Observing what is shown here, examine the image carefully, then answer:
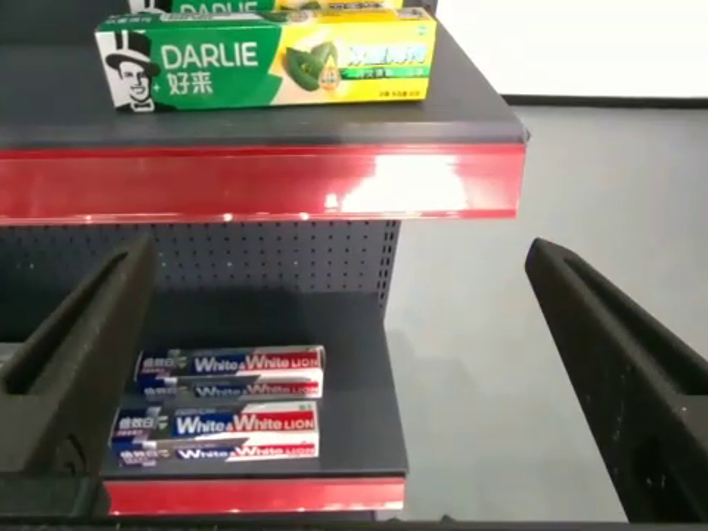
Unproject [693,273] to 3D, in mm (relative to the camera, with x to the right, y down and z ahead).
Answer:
(966, 23, 1470)

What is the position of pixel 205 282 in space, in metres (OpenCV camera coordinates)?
(-0.217, 0.025, 0.691)

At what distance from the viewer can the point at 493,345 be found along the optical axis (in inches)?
48.79

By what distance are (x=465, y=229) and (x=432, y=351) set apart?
0.489 metres

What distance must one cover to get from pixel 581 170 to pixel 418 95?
1.698m

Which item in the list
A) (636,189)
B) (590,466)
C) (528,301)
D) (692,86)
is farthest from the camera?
(692,86)

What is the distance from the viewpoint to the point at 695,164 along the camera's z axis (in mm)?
1863

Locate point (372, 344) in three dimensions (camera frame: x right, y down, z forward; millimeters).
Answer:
(23, 106, 657)

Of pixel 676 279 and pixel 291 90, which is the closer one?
pixel 291 90

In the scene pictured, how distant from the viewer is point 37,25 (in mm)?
384

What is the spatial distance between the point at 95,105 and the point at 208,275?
42.7 cm

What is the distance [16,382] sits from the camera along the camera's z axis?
2.93 inches

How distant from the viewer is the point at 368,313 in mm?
689

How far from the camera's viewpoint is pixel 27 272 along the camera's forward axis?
0.659 metres

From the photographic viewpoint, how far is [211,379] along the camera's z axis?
0.567 m

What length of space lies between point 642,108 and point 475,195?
2.283 meters

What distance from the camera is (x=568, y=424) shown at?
1.110m

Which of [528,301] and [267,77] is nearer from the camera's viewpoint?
[267,77]

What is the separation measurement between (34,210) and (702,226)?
186.9 centimetres

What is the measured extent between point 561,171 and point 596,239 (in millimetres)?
342

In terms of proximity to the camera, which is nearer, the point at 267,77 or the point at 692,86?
the point at 267,77

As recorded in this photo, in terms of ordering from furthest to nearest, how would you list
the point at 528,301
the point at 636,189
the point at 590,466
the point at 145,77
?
the point at 636,189, the point at 528,301, the point at 590,466, the point at 145,77

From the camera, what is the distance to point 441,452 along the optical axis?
3.416 feet
